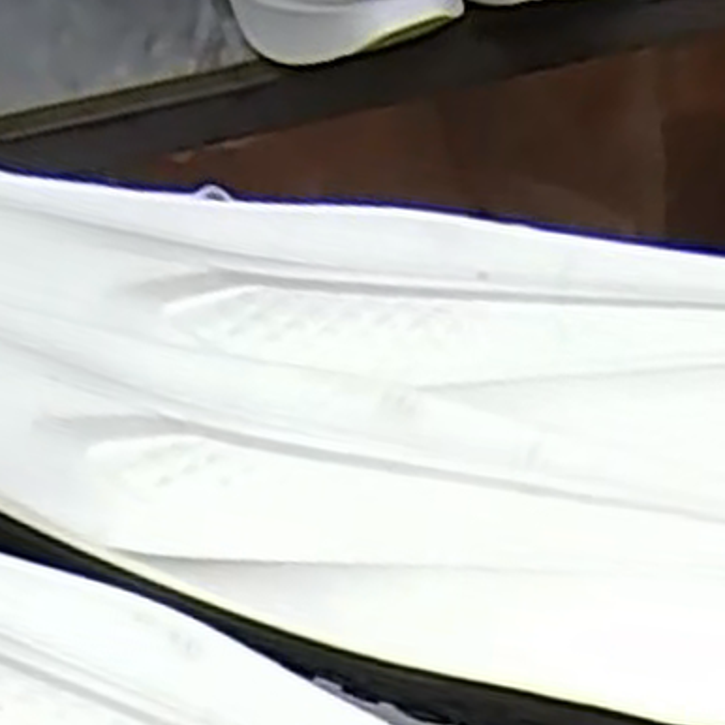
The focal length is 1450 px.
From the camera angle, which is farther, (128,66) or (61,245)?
(128,66)

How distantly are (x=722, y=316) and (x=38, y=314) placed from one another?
0.393 feet

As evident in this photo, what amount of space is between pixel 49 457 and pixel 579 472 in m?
0.090

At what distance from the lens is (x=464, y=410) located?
0.254 meters

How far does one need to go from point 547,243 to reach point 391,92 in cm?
40.4

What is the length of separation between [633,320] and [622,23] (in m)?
0.439

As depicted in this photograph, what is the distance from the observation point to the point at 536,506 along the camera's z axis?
240 millimetres

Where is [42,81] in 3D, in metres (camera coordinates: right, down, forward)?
(-0.138, -0.121, 0.618)

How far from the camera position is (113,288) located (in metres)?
0.266

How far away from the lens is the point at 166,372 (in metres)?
0.253

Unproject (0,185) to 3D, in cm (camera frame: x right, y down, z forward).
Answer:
(-6.6, -3.2, 26.2)

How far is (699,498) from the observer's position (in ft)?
0.787

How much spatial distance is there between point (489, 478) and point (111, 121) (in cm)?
43.2

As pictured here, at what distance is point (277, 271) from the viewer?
10.67 inches

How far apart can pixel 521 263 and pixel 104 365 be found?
0.077 metres

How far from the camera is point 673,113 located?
139.9cm

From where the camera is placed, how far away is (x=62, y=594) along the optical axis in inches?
9.00

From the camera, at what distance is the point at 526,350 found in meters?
0.259

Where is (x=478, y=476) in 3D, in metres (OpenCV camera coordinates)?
(0.019, 0.019, 0.244)

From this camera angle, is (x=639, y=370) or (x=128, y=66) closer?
(x=639, y=370)
